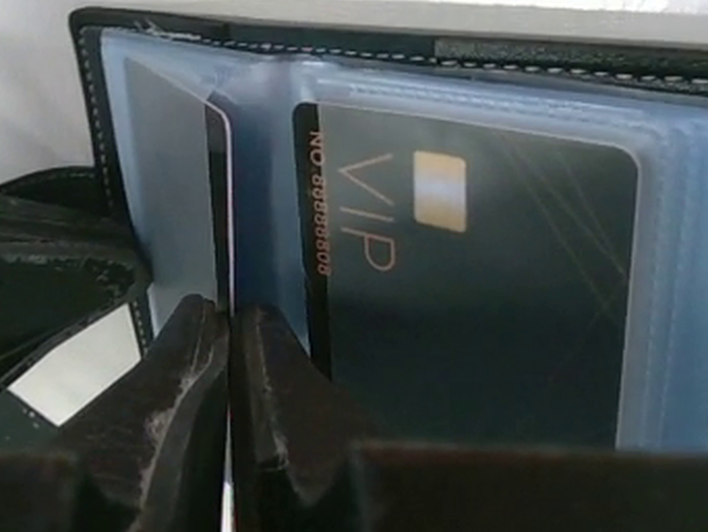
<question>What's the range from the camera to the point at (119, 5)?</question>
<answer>Approximately 6.7 in.</answer>
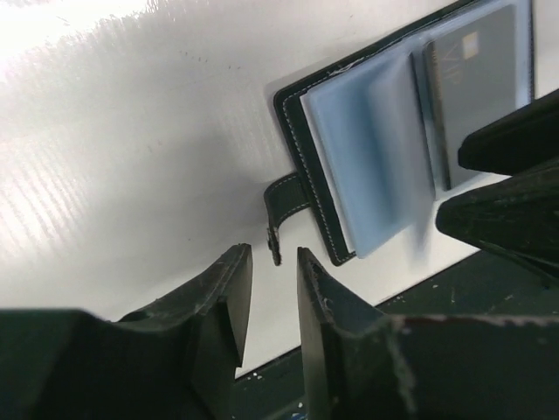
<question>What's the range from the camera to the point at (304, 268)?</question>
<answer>Approximately 4.4 in.</answer>
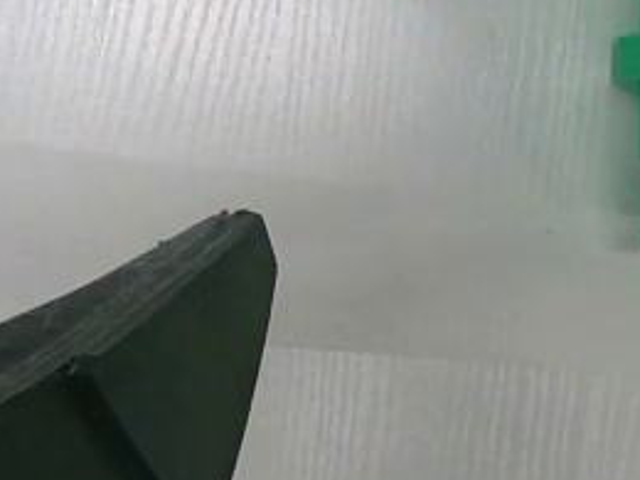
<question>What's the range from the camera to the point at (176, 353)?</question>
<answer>Approximately 4.6 in.</answer>
